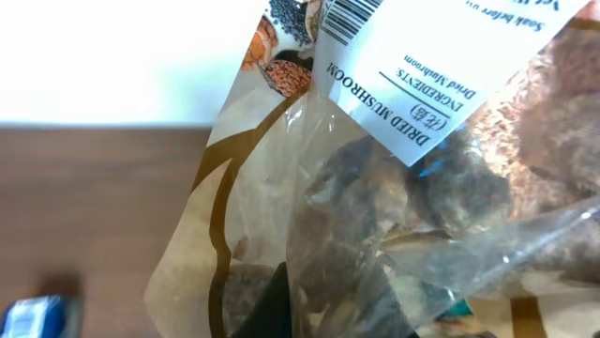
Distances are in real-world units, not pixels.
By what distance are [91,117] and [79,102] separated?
0.041 metres

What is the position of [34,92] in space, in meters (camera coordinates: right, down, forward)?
(-0.433, -0.125, 0.488)

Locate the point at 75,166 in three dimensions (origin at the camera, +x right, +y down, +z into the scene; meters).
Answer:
(-0.389, -0.005, 0.518)

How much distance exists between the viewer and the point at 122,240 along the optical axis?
47.8 centimetres

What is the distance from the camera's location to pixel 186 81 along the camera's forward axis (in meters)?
0.502

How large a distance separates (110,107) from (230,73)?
232 millimetres

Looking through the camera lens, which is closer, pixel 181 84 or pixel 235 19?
pixel 235 19

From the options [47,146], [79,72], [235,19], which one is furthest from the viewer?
[47,146]

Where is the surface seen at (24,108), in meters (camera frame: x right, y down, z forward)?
(-0.473, -0.105, 0.516)

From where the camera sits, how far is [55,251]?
45.5cm

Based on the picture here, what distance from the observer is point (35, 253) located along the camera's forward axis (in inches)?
17.63

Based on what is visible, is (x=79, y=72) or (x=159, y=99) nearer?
(x=79, y=72)

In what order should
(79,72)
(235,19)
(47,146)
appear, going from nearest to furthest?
(235,19)
(79,72)
(47,146)

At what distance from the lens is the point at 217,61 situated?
47.4cm

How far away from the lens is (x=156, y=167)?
54.5 centimetres

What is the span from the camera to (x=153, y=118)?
1.883 ft

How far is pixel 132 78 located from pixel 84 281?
0.316 m

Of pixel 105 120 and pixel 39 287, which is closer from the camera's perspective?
pixel 39 287

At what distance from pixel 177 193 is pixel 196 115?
0.155 m

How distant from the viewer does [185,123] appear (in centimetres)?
59.6

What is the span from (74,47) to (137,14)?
0.115 metres

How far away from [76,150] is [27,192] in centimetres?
9.4

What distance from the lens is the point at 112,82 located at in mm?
485
